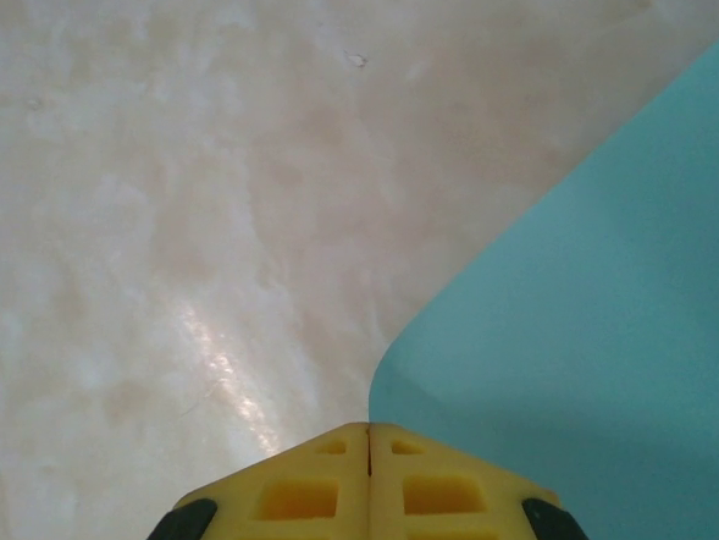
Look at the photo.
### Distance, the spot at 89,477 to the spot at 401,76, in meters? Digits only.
0.140

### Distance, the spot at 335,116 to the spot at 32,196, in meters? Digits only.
0.099

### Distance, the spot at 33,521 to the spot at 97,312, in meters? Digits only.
0.060

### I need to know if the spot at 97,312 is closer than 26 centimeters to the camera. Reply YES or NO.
YES.

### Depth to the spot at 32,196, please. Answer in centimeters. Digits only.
15.0

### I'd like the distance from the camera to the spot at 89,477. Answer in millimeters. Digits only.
132

